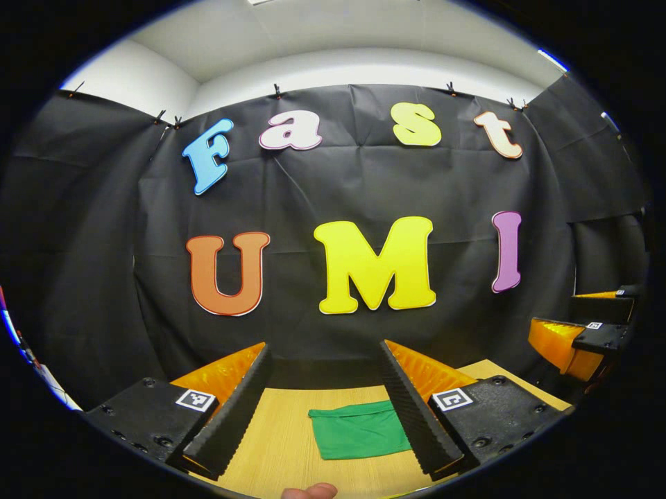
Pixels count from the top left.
**How far would I have to move to get from pixel (442, 192) to pixel (181, 145) in a straight line (mm)? Leave out the unit.**
1309

**Please verify whether the lens is less than 900mm from pixel (383, 330). (yes/no)**
yes

**Which object, pixel (279, 269) or pixel (181, 145), has more distance to the camera?**
pixel (181, 145)

**pixel (413, 320) vs pixel (417, 158), which is further away**
pixel (417, 158)

**Is pixel (442, 192) less than 350mm away from where the picture was taken? (yes/no)**
no

**Where along the depth axis is pixel (280, 168), counting from the camera (mm)? Leave out the unit.**
781

